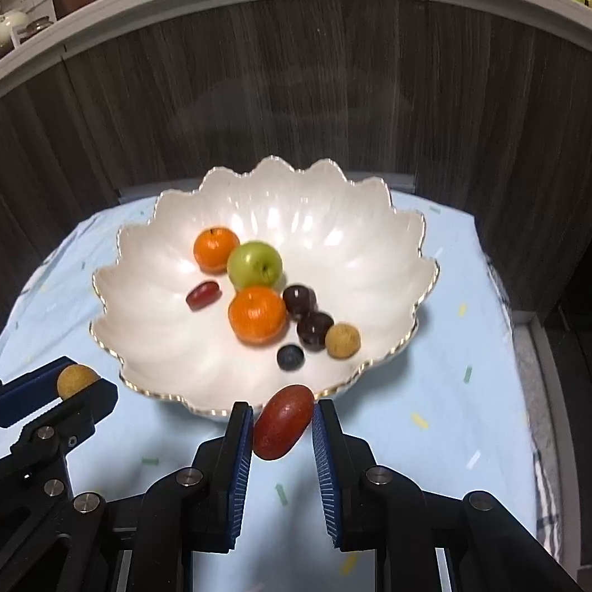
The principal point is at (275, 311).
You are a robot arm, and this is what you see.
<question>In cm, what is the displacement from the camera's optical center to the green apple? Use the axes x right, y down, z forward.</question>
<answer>[-2.4, -4.6, 28.9]</answer>
